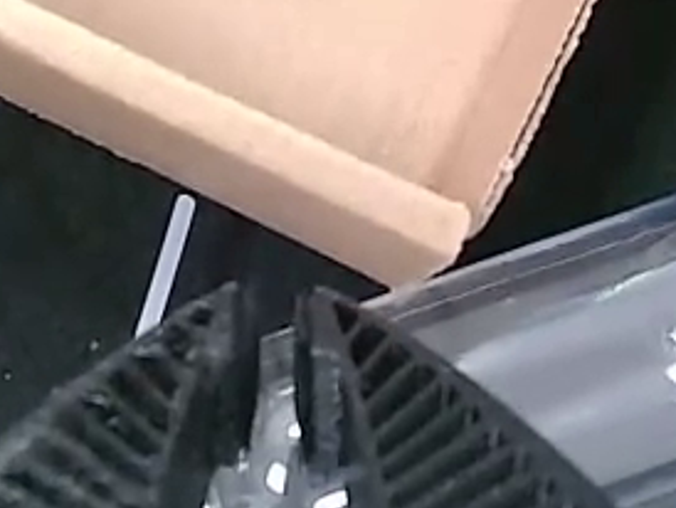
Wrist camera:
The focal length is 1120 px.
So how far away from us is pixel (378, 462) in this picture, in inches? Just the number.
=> 4.2
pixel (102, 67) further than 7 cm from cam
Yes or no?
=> yes
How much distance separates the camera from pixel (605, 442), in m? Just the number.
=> 0.177
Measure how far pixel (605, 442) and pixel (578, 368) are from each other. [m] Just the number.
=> 0.012
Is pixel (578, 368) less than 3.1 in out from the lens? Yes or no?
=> no
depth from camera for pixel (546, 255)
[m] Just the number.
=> 0.190
